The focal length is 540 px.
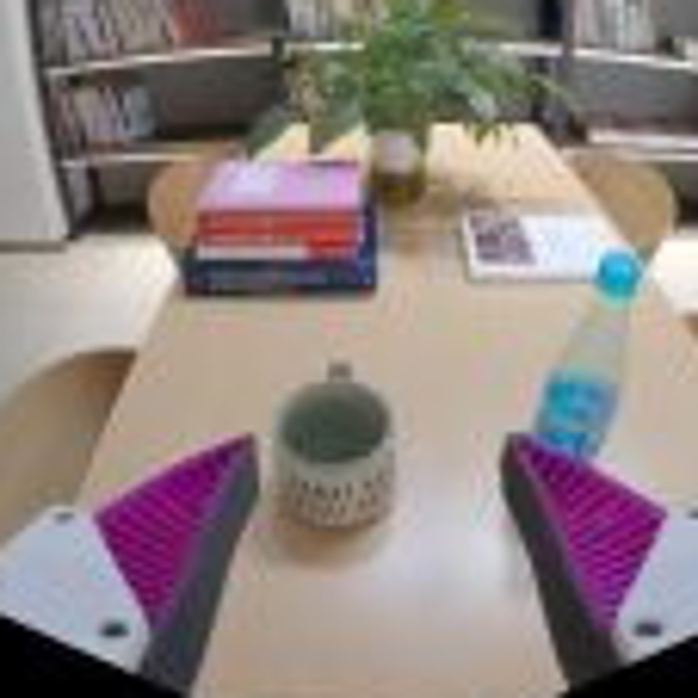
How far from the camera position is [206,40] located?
187.7cm

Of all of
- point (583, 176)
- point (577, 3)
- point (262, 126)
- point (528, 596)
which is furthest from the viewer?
point (577, 3)

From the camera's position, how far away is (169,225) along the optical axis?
3.157 feet

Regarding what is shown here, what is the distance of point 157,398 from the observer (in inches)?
22.08

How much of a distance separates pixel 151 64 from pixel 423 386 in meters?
2.181

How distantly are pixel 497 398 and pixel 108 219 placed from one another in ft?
7.812

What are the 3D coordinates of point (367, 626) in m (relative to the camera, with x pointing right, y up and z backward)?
(0.011, -0.216, -0.372)

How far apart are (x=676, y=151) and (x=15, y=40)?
2877mm

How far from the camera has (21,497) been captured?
54.1 cm

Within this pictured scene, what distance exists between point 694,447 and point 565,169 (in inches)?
28.04

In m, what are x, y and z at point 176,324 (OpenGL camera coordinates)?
(-0.217, 0.025, -0.658)

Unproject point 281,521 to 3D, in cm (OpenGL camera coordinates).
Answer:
(-5.8, -15.2, -44.9)

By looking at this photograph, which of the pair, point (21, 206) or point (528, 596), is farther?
point (21, 206)

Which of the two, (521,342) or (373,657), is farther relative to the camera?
(521,342)

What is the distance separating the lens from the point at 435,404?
1.796 feet

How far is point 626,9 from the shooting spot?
165.3 cm

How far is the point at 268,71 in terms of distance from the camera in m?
2.061

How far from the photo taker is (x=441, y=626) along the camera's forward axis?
14.52 inches

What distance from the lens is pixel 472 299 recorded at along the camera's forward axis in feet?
2.227

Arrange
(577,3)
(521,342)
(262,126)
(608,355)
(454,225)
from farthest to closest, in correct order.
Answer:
(577,3) → (454,225) → (262,126) → (521,342) → (608,355)

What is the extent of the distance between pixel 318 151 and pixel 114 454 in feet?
1.579

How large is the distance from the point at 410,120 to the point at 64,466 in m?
0.663

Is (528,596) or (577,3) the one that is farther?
(577,3)
